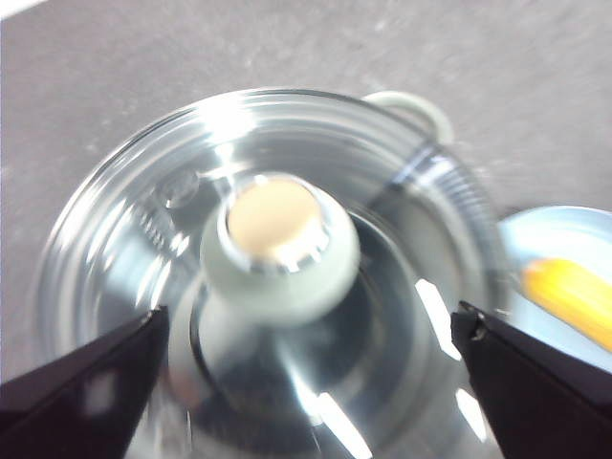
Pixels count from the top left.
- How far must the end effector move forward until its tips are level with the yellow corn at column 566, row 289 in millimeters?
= 181
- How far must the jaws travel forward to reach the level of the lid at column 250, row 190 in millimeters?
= 64
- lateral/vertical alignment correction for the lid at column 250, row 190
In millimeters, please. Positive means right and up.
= [-27, 23]
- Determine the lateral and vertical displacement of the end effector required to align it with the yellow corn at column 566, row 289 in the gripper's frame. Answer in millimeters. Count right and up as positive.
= [193, -87]
